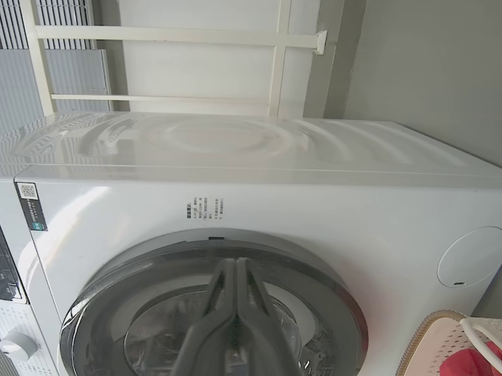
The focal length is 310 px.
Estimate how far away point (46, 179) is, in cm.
34.7
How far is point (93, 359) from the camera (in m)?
0.45
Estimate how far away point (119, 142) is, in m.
0.46
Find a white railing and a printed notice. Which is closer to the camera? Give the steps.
White railing: at (279, 39), depth ≈ 95.9 cm
Printed notice: at (205, 206), depth ≈ 36.4 cm
Compare the depths: 36.4 < 95.9
Answer: printed notice
